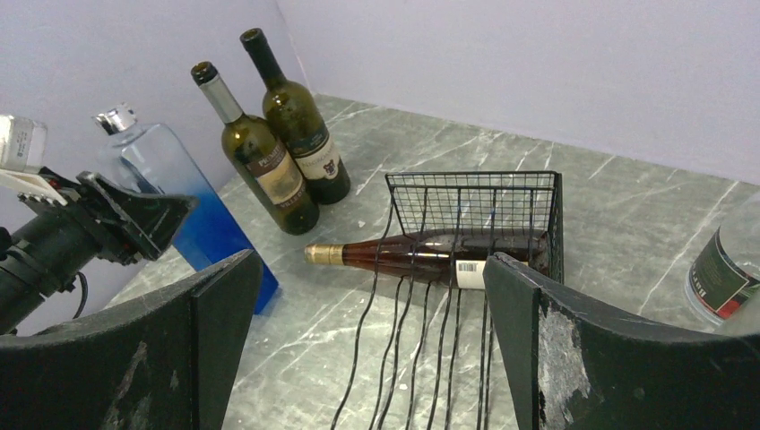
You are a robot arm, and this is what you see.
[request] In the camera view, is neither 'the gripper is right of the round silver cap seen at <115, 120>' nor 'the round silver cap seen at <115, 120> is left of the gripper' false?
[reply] yes
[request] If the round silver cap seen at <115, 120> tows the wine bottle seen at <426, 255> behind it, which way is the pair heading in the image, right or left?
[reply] left
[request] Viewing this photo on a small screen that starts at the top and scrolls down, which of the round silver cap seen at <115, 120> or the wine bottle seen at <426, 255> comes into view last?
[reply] the wine bottle
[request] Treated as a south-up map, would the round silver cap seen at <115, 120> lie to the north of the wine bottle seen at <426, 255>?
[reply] no
